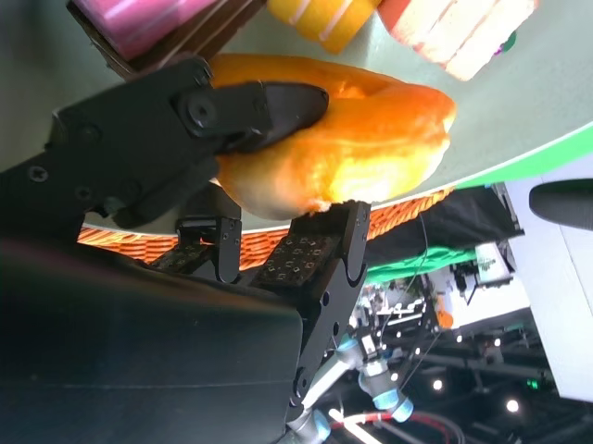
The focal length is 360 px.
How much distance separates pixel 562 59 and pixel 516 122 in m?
0.032

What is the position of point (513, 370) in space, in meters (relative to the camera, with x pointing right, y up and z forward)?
(2.653, -1.880, 4.459)

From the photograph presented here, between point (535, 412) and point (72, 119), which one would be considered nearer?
point (72, 119)

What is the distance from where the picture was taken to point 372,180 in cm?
10.7

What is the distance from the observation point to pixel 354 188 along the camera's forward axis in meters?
0.106

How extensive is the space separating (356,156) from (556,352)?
256.2 cm

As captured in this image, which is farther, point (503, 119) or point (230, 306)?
point (503, 119)

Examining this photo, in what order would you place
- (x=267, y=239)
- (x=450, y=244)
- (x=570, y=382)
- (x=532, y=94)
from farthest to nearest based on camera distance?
1. (x=570, y=382)
2. (x=450, y=244)
3. (x=267, y=239)
4. (x=532, y=94)

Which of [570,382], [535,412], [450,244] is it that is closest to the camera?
[450,244]

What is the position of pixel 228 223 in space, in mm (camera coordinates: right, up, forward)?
(-28, -1, 134)

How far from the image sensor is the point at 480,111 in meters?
0.189

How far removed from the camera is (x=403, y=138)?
107mm

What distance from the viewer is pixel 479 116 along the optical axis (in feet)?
0.623

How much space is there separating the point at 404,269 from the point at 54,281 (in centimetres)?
97.2

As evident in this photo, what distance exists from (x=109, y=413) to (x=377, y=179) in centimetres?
8.6

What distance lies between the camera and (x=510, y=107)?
182 mm

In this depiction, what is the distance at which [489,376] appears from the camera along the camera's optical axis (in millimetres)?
4569

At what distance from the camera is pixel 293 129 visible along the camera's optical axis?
0.312ft

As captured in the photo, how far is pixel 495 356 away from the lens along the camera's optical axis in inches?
182.60

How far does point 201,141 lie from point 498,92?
17.1cm

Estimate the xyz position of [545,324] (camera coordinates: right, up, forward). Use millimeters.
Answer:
(1432, -610, 2095)

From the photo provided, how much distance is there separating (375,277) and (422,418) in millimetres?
4394

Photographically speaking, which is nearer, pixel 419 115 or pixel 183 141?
pixel 183 141
